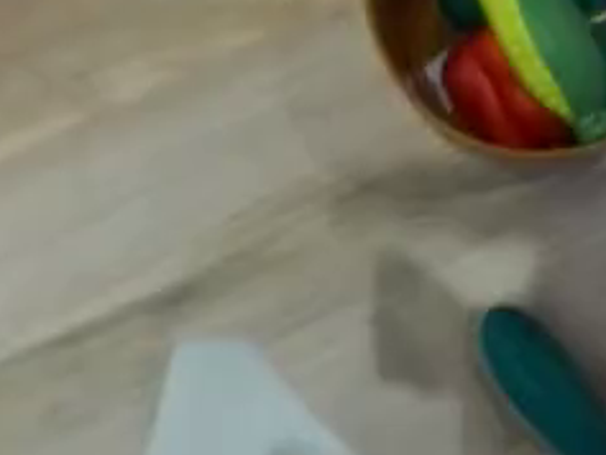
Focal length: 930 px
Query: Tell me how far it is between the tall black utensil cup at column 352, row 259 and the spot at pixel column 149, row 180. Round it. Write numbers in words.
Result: no tall black utensil cup visible
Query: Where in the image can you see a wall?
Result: not in view
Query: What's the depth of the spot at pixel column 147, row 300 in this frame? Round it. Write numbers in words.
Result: forty-eight centimetres
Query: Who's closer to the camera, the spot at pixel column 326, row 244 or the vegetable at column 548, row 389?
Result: the vegetable at column 548, row 389
